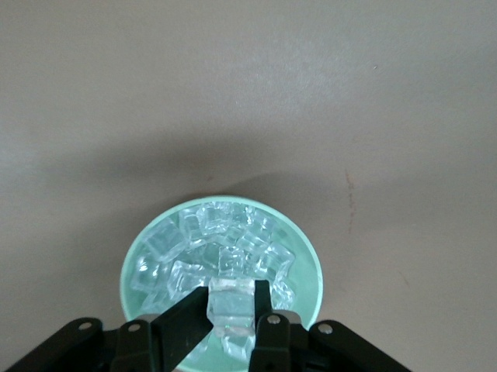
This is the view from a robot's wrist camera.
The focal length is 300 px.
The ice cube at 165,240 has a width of 23 mm.
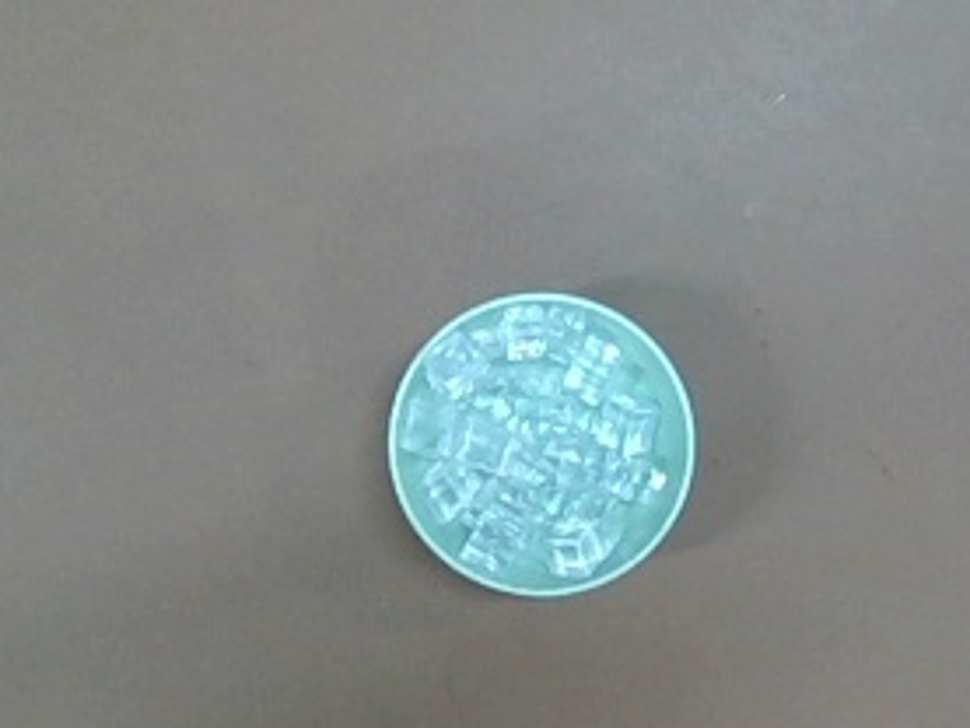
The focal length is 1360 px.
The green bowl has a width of 135 mm.
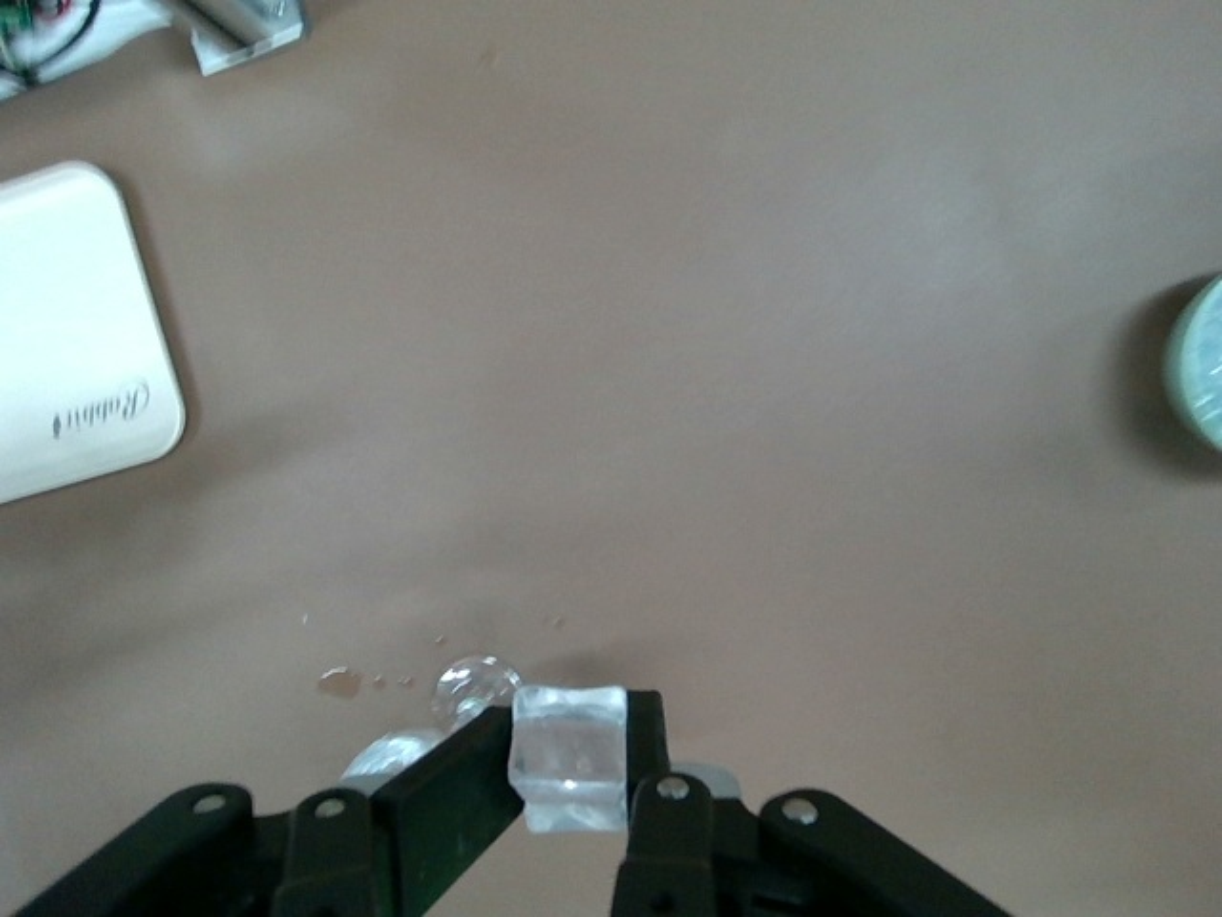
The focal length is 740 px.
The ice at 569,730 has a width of 21 mm.
